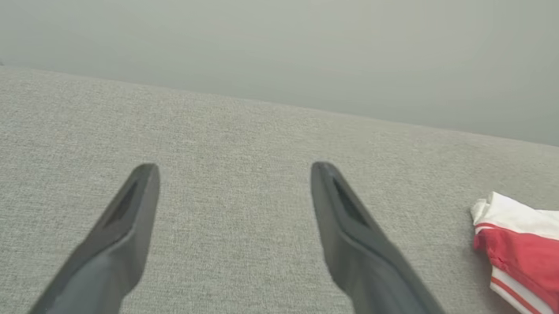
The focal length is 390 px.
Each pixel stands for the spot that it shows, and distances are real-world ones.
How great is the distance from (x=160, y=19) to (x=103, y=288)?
2.004 ft

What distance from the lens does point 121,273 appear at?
7.4cm

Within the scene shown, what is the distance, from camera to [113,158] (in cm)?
28.7

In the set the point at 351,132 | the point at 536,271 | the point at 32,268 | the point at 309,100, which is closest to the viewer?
the point at 32,268

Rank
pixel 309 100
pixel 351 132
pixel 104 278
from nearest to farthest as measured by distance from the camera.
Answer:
pixel 104 278 < pixel 351 132 < pixel 309 100

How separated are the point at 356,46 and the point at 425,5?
0.390ft

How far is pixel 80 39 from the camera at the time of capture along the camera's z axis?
60.0 centimetres

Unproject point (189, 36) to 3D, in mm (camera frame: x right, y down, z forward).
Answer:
(-150, -202, 624)

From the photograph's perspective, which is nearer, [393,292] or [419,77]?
[393,292]

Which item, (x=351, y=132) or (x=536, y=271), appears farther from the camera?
(x=351, y=132)

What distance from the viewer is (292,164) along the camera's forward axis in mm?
347

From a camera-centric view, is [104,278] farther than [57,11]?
No

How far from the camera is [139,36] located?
612 millimetres

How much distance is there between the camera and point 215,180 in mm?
300

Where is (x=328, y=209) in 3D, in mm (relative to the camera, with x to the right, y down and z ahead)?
(11, 12, 93)

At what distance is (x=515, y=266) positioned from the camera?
27.0 centimetres

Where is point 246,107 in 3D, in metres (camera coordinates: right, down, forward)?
(-0.037, -0.055, 0.429)

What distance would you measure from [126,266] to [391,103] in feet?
2.387

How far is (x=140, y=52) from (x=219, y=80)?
0.471ft

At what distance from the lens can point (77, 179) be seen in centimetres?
25.9

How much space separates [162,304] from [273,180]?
0.142 m

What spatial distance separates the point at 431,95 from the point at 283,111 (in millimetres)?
413

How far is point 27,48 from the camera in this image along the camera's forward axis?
1.955ft
